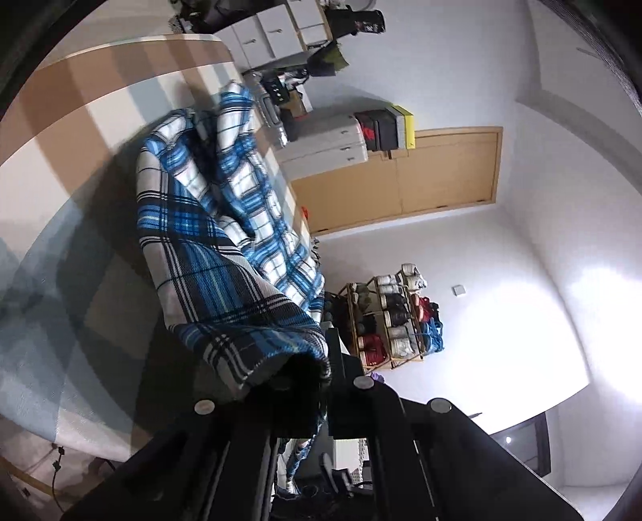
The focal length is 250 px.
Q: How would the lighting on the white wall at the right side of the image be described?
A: Bright, with overexposed patches
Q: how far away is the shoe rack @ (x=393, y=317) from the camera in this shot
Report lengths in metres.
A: About 1.57 metres.
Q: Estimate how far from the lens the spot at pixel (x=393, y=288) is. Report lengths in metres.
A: About 1.68 metres.
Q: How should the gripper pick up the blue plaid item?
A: Pinch a raised fold of the fabric gently and lift it slowly to avoid snagging the sheet beneath.
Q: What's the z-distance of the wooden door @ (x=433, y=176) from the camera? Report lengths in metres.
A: About 2.02 metres.
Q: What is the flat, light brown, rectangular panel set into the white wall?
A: A wooden door
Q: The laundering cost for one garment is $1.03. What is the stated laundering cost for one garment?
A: $1.03
